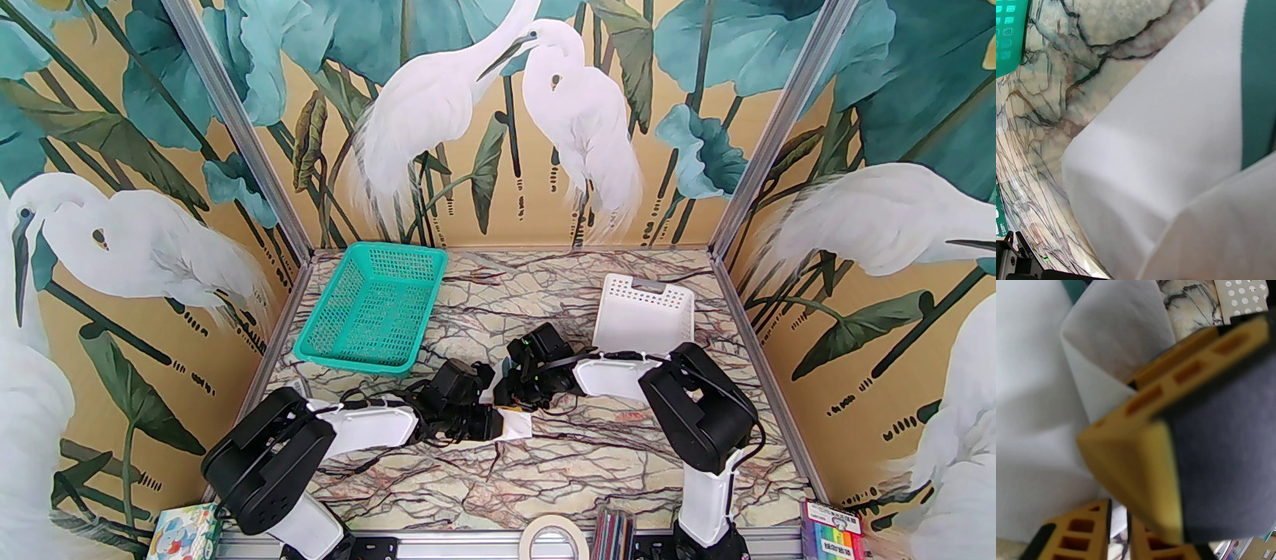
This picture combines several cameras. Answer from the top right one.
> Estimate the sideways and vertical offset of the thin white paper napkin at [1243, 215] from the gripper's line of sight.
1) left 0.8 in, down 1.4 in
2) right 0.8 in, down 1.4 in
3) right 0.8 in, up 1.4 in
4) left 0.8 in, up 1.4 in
3) right 0.8 in, up 1.4 in
